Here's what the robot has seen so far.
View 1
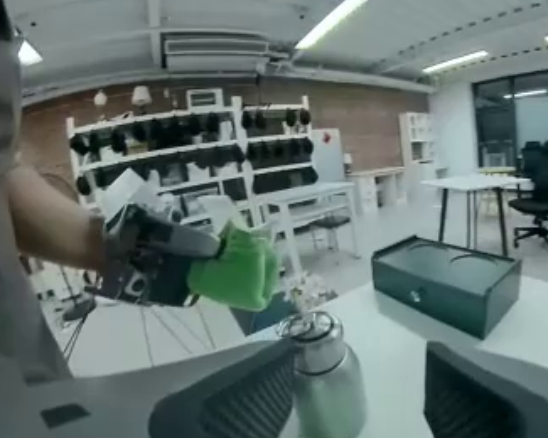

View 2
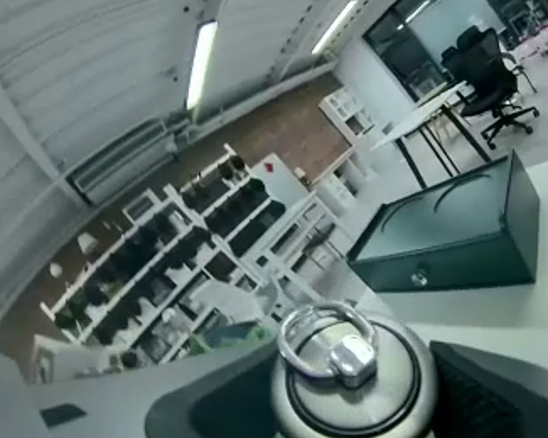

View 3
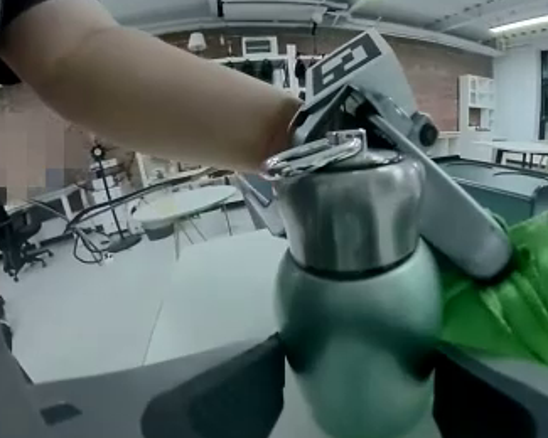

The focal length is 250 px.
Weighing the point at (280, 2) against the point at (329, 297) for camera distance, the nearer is the point at (329, 297).
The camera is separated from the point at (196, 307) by 0.26m.
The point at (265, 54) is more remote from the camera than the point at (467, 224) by 2.94m.
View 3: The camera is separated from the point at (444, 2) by 2.63m.
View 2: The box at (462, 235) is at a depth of 0.20m.
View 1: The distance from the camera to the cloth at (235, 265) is 0.28m.
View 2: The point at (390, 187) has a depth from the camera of 3.34m.
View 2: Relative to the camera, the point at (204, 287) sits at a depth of 2.04m.
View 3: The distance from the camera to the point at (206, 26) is 3.26m.
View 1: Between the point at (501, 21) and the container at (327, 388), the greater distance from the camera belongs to the point at (501, 21).
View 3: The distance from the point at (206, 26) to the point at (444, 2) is 3.63m.
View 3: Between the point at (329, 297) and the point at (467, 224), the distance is 0.06m.
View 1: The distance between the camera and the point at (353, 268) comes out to 2.34m.
